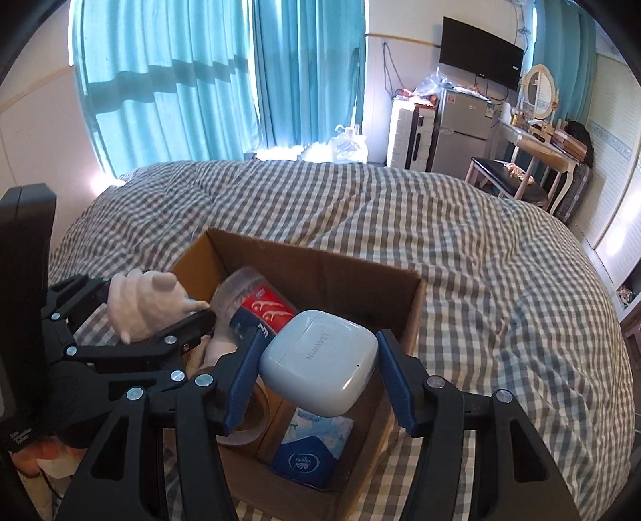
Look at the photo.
<question>Looking at this photo, what's the depth of the tissue pack at column 313, row 449? No need to be exact.</question>
<answer>roughly 0.17m</answer>
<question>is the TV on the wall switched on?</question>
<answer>No, its screen is dark.</answer>
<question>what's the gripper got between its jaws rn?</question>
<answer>a white earbud case</answer>
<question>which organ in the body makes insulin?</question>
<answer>The pancreas makes insulin.</answer>
<question>What's farther from the viewpoint: the earbud case at column 320, row 360 or the cardboard box at column 404, row 304?</question>
<answer>the cardboard box</answer>
<question>what is distance of point column 309, row 335 to the camera
No need to be exact.</question>
<answer>roughly 0.11m</answer>
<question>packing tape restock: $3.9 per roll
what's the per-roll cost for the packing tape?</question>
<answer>The packing tape costs $3.9 per roll.</answer>
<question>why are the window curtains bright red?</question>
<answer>they're not red, they're light blue/teal</answer>
